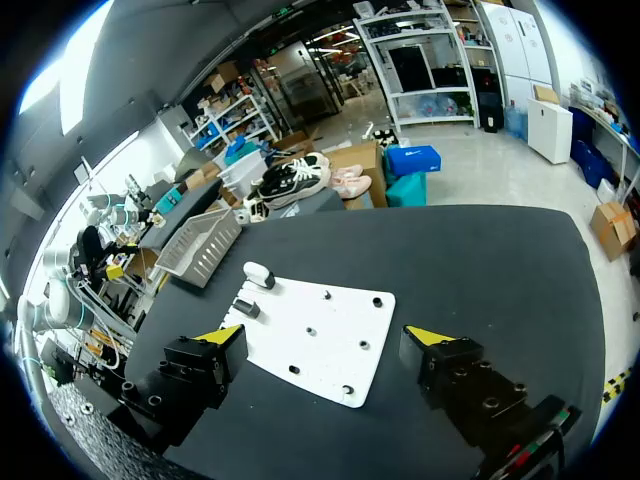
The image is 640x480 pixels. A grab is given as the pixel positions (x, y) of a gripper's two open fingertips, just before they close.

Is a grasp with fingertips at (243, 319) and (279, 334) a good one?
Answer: No

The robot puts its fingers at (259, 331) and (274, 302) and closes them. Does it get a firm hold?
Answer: No

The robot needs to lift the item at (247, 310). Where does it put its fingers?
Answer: [[243, 324], [256, 297]]

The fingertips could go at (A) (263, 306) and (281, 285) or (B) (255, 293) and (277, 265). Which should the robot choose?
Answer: B

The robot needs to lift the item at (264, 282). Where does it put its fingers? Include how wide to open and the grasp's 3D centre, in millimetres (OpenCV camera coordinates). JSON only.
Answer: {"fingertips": [[252, 290], [269, 265]], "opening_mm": 57, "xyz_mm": [-115, 48, 368]}

